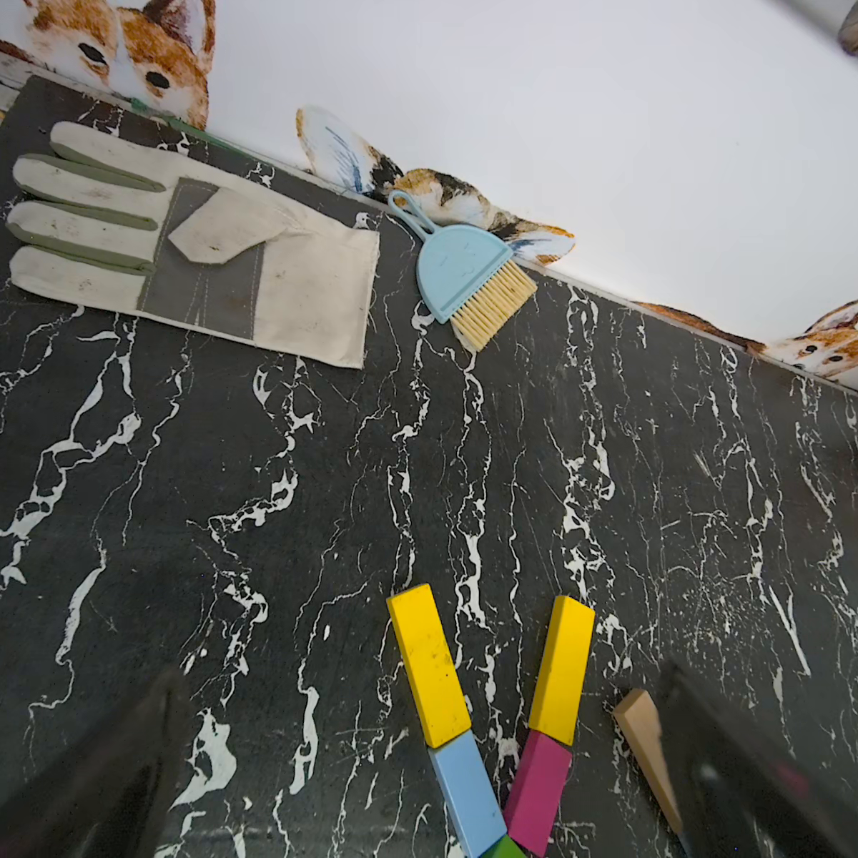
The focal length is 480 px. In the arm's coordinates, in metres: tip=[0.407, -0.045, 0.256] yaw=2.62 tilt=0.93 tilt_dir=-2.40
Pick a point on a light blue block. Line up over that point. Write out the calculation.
Light blue block: pixel (469, 791)
Going straight down, the gripper lands at: (279, 653)
Gap right in the image ≈ 0.122 m
Gap up in the image ≈ -0.073 m
Image right, in the arm's axes = (cos(yaw), sin(yaw)) = (cos(2.62), sin(2.62)) = (-0.867, 0.498)
Image up, in the arm's axes = (-sin(yaw), cos(yaw)) = (-0.498, -0.867)
Move = gap right × image right + gap up × image up = 0.122 × (-0.867, 0.498) + (-0.073) × (-0.498, -0.867) = (-0.069, 0.124) m
Target = tip + move = (0.407, -0.045) + (-0.069, 0.124) = (0.338, 0.079) m
Distance to move = √((-0.069)² + 0.124²) = 0.142 m
Already lined up (within 0.02 m)? 0.142 ≥ 0.02, so no
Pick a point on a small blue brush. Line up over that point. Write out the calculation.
Small blue brush: pixel (461, 275)
Going straight down, the gripper lands at: (279, 653)
Gap right in the image ≈ 0.127 m
Gap up in the image ≈ 0.299 m
Image right, in the arm's axes = (cos(yaw), sin(yaw)) = (cos(2.62), sin(2.62)) = (-0.867, 0.498)
Image up, in the arm's axes = (-sin(yaw), cos(yaw)) = (-0.498, -0.867)
Move = gap right × image right + gap up × image up = 0.127 × (-0.867, 0.498) + 0.299 × (-0.498, -0.867) = (-0.259, -0.196) m
Target = tip + move = (0.407, -0.045) + (-0.259, -0.196) = (0.148, -0.241) m
Distance to move = √((-0.259)² + (-0.196)²) = 0.325 m
Already lined up (within 0.02 m)? 0.325 ≥ 0.02, so no
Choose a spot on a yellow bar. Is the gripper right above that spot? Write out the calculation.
Yellow bar: pixel (427, 665)
Going straight down, the gripper lands at: (279, 653)
Gap right in the image ≈ 0.094 m
Gap up in the image ≈ -0.006 m
Image right, in the arm's axes = (cos(yaw), sin(yaw)) = (cos(2.62), sin(2.62)) = (-0.867, 0.498)
Image up, in the arm's axes = (-sin(yaw), cos(yaw)) = (-0.498, -0.867)
Move = gap right × image right + gap up × image up = 0.094 × (-0.867, 0.498) + (-0.006) × (-0.498, -0.867) = (-0.079, 0.052) m
Target = tip + move = (0.407, -0.045) + (-0.079, 0.052) = (0.328, 0.007) m
Distance to move = √((-0.079)² + 0.052²) = 0.095 m
Lined up (within 0.02 m)? 0.095 ≥ 0.02, so no
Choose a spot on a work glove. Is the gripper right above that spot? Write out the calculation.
Work glove: pixel (201, 252)
Going straight down, the gripper lands at: (279, 653)
Gap right in the image ≈ -0.087 m
Gap up in the image ≈ 0.256 m
Image right, in the arm's axes = (cos(yaw), sin(yaw)) = (cos(2.62), sin(2.62)) = (-0.867, 0.498)
Image up, in the arm's axes = (-sin(yaw), cos(yaw)) = (-0.498, -0.867)
Move = gap right × image right + gap up × image up = -0.087 × (-0.867, 0.498) + 0.256 × (-0.498, -0.867) = (-0.052, -0.265) m
Target = tip + move = (0.407, -0.045) + (-0.052, -0.265) = (0.355, -0.310) m
Distance to move = √((-0.052)² + (-0.265)²) = 0.270 m
Lined up (within 0.02 m)? 0.270 ≥ 0.02, so no
